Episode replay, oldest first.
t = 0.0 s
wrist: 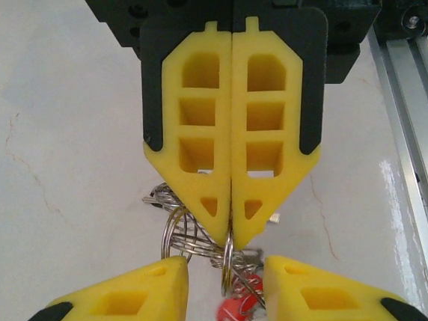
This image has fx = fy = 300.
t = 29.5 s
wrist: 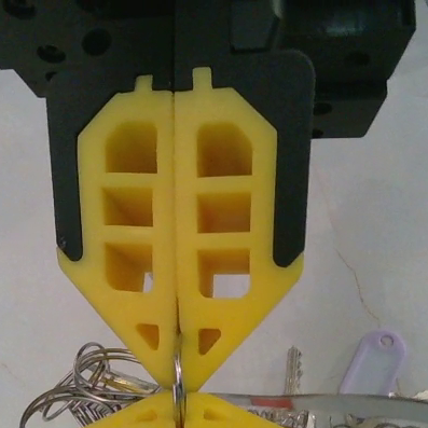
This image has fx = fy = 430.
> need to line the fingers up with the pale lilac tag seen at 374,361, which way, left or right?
right
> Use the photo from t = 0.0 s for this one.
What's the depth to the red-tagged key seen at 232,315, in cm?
22.8
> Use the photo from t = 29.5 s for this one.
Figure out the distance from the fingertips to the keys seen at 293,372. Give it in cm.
16.2
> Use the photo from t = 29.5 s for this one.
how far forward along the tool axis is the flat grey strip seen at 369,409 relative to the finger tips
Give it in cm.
9.0
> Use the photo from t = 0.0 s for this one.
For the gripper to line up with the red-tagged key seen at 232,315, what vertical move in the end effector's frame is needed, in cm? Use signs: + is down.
13.6
